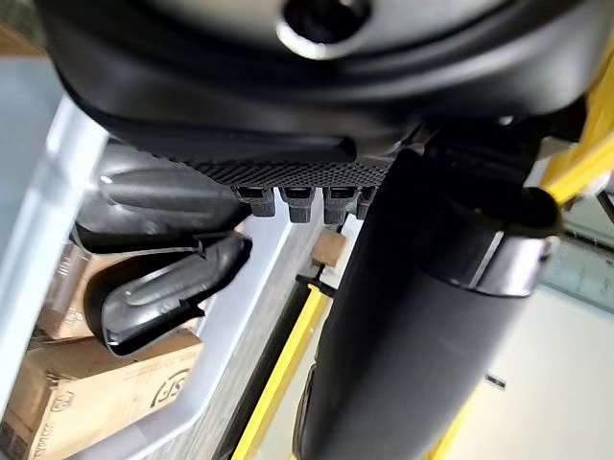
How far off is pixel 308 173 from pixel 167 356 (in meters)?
0.556

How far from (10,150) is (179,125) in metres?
0.336

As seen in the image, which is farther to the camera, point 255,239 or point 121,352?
point 255,239

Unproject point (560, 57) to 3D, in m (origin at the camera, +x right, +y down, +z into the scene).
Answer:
(0.033, -0.026, 0.040)

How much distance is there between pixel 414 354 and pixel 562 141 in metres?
0.048

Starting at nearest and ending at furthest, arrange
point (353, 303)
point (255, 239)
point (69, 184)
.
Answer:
point (353, 303), point (69, 184), point (255, 239)

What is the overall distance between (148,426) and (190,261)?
316 millimetres

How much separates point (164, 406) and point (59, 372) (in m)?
0.264

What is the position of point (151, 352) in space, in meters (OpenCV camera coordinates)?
(-0.289, 0.184, 0.490)

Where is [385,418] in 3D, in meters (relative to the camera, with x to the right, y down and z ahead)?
(0.014, 0.041, 0.067)

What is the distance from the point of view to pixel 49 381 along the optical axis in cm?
35.6

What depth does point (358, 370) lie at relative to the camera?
2.55 inches

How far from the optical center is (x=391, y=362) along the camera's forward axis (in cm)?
6.1

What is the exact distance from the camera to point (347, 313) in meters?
0.067

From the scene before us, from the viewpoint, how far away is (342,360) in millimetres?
68

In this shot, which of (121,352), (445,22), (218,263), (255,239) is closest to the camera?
(445,22)

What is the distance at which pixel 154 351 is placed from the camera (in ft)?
1.634

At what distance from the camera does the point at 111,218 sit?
339mm

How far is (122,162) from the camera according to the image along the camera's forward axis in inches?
12.39

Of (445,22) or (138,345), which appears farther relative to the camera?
(138,345)

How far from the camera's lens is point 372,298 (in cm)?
6.0

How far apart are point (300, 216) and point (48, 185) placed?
0.727 feet

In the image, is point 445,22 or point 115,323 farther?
point 115,323
